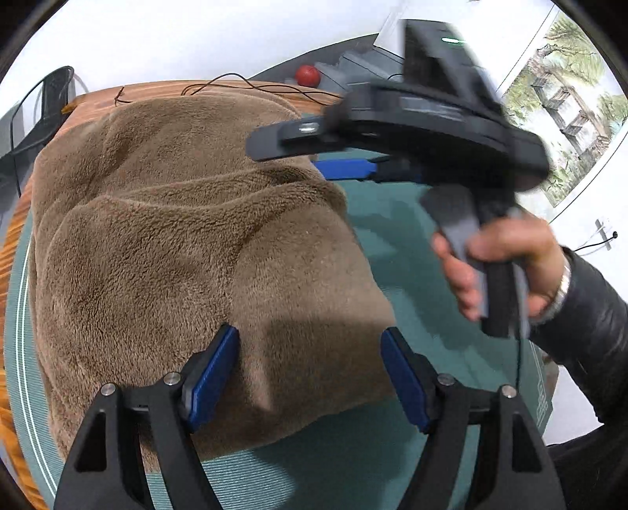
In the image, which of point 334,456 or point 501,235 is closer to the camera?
point 501,235

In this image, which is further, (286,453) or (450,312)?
(450,312)

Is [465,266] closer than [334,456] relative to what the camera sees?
Yes

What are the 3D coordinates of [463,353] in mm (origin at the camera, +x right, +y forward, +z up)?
(182, 230, -101)

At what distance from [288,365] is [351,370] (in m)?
0.035

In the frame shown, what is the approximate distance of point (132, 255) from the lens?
3.39 inches

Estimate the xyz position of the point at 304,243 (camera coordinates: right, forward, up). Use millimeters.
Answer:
(-2, 128, 13)

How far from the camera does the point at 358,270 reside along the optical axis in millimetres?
134

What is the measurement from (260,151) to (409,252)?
24.0cm

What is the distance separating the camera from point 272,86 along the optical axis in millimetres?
452

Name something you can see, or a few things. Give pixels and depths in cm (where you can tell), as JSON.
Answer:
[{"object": "green mat", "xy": [424, 290], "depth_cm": 25.6}, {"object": "brown fleece garment", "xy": [188, 251]}]

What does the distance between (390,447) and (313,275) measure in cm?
17.1

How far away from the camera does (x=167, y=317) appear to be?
0.306 ft

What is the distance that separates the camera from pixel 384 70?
1.351 metres

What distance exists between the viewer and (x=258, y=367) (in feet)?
0.339

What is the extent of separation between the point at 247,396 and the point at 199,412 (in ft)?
0.132

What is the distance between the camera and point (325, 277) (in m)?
0.125

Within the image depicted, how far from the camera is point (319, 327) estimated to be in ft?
0.380
